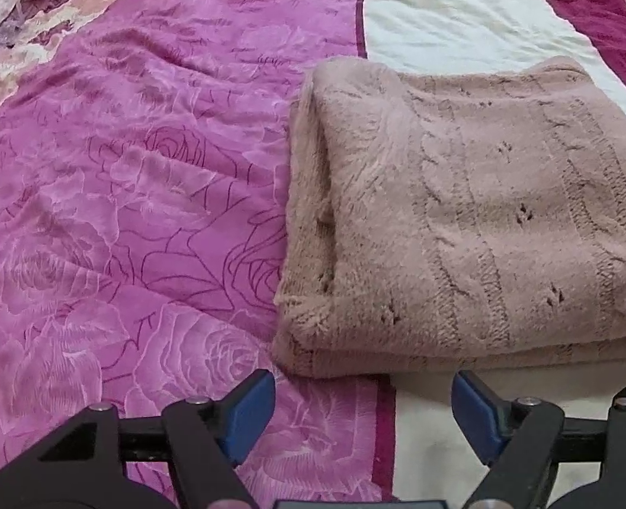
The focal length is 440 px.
Query: Can you tell how far pixel x=548, y=288 is from the camera (centimeters)? Round it.
Result: 16
Query: Hey, which is nearer the camera, pixel x=157, y=336 or pixel x=332, y=316?
Result: pixel x=332, y=316
Query: Depth check: which is nearer the camera, pixel x=24, y=127 or pixel x=466, y=282?
Result: pixel x=466, y=282
Query: Estimate how far from the lens pixel x=355, y=412 is. I need it in centimeters. Round it.
Result: 18
Query: From this vantage point, how far off is pixel x=366, y=82 (centimeters)? Round it.
Result: 24
Query: What's the distance between pixel x=24, y=127 and pixel x=157, y=336 (centimeters)? Round it.
Result: 32
